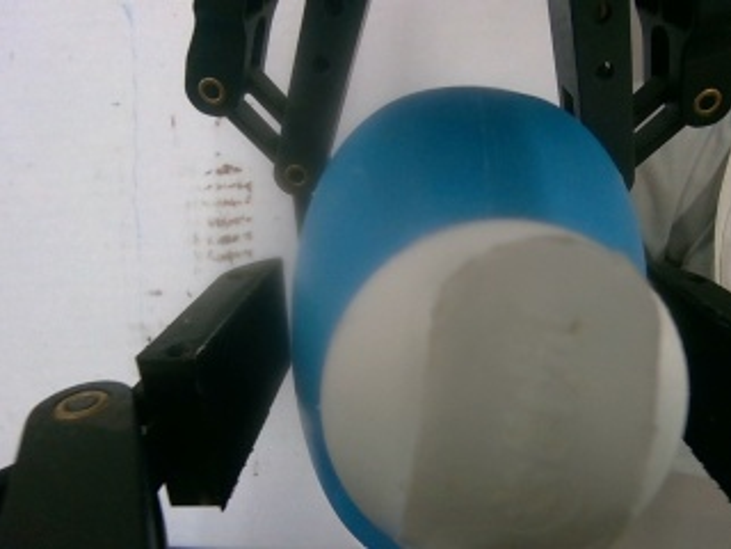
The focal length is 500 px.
### How much deeper does the spot at x=254, y=179 sit in the image than the spot at x=284, y=140? Tell me briefly.
I'd say 24.3 cm.

### Is the spot at x=5, y=330 more than 20 cm from where the picture was taken? True or false?
True

### What's the distance from my viewpoint to the spot at x=252, y=362? Tell me briefly.
Estimated at 10.5 cm.

### I need to know which of the spot at x=202, y=108 and the spot at x=471, y=44 is farther from the camera. Tell me briefly.
I think the spot at x=471, y=44.

### What's the camera's distance to the spot at x=177, y=488? Tell me briefly.
About 9.0 cm from the camera.

### Now find how far the spot at x=471, y=44 is from the spot at x=284, y=140. Tell me briefly.
approx 26.5 cm

### Please estimate how far the spot at x=202, y=108 lies from the spot at x=252, y=362. Tell me briefly.
I get 5.0 cm.

### Estimate the true distance between the spot at x=5, y=330 and the spot at x=177, y=488. Tell me briefly.
It comes to 34.0 cm.

